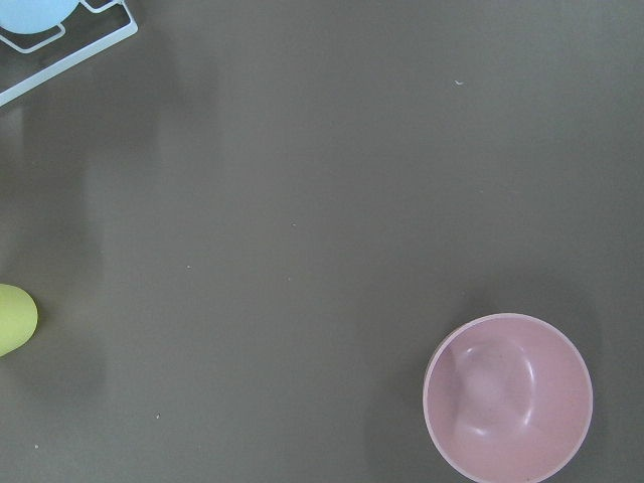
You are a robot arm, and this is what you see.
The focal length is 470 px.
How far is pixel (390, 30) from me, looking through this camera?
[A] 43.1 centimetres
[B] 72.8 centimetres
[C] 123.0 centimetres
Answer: A
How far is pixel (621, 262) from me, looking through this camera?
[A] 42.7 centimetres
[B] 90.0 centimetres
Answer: A
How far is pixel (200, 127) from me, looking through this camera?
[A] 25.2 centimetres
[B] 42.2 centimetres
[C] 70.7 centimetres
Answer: B
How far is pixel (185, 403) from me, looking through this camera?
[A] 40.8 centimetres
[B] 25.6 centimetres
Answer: A
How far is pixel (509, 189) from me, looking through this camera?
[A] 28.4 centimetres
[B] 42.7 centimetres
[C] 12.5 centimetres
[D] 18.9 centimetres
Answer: B
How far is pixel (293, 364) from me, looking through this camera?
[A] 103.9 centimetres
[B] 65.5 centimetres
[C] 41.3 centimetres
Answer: C
